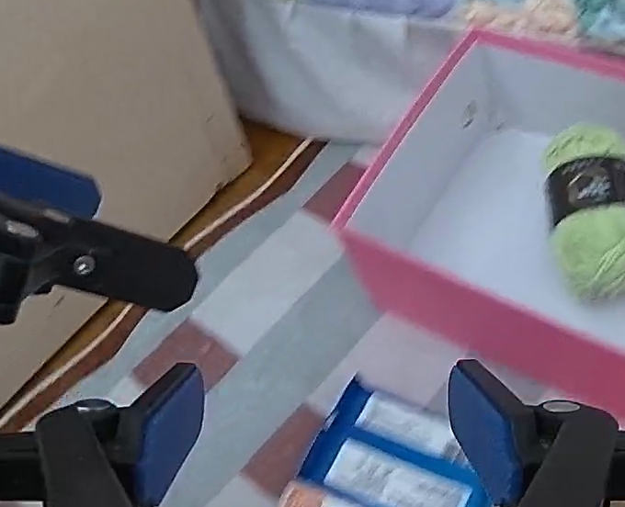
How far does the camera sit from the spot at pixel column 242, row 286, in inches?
22.0 in.
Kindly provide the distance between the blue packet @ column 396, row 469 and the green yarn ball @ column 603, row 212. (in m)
0.215 m.
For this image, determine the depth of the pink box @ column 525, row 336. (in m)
0.391 m.
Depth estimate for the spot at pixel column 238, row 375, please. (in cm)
50.6 cm.
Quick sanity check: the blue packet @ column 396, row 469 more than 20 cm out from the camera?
Yes.
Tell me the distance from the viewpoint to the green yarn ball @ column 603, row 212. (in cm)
42.4 cm.
